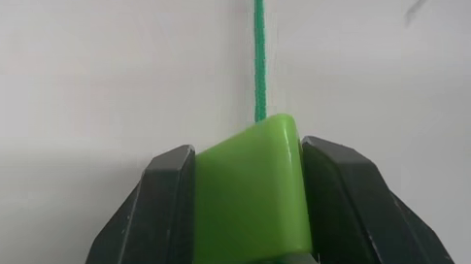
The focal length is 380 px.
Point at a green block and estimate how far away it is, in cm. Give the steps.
Position in the image: (252, 220)
Opposite edges: (237, 135), (253, 263)
Span in pixels = √((253 - 237)² + (263 - 135)²) = 129 px
True span ≈ 2.9 cm
Distance from the camera = focal length × true span / span in pixels = 380 × 2.9 / 129 = 8.5 cm
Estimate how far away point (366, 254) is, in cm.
6.0
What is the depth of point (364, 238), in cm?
6.1
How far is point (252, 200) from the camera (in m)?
0.082
